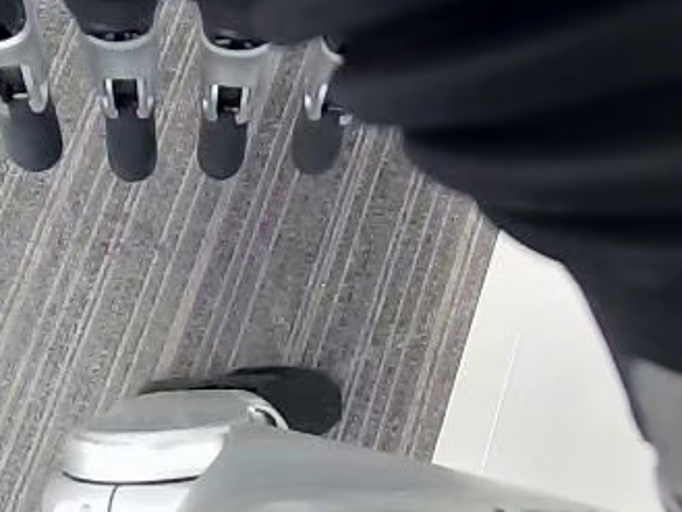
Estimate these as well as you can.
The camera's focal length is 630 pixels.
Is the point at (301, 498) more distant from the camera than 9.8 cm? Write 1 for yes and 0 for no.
1

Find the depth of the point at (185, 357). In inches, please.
21.6 in

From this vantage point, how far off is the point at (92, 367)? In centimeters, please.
52.9 cm

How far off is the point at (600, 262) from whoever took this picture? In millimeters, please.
79 mm

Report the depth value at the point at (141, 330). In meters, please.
0.538 m

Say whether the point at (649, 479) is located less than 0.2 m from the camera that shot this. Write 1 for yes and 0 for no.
0

